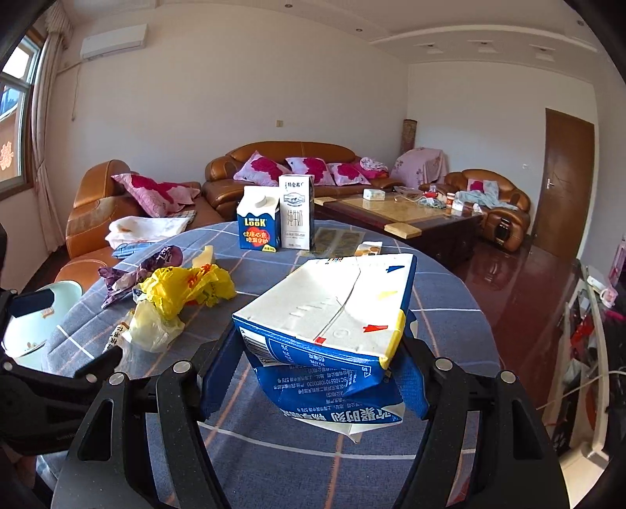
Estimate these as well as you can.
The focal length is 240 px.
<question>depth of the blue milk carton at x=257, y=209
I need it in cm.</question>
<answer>about 39.0 cm</answer>
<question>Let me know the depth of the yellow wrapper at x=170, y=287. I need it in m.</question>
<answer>about 0.212 m</answer>
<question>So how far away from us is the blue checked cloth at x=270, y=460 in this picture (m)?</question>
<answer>about 0.113 m</answer>
